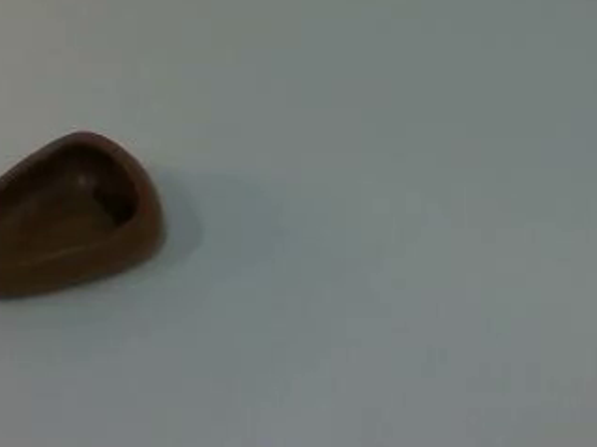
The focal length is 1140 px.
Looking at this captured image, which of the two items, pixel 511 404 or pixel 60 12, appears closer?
pixel 511 404

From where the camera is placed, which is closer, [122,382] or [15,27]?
[122,382]

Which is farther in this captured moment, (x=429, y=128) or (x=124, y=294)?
(x=429, y=128)

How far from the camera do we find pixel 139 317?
49.1cm

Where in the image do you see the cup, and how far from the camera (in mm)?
[53, 217], 521 mm

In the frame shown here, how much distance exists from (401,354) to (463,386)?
29mm

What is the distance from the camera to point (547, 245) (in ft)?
1.640

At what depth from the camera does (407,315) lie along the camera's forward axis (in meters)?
0.481

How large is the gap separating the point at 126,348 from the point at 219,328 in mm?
39

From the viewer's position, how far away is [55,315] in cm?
49.5

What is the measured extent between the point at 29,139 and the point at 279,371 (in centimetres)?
19.0

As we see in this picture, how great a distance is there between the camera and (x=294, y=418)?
1.481 feet

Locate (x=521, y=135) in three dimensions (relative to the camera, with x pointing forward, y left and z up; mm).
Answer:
(547, -108, 43)

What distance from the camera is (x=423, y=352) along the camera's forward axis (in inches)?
18.41

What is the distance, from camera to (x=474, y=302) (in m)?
0.483

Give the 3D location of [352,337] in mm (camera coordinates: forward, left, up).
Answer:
(475, -23, -48)

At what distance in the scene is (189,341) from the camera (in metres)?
0.480

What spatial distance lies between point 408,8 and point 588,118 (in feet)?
0.407
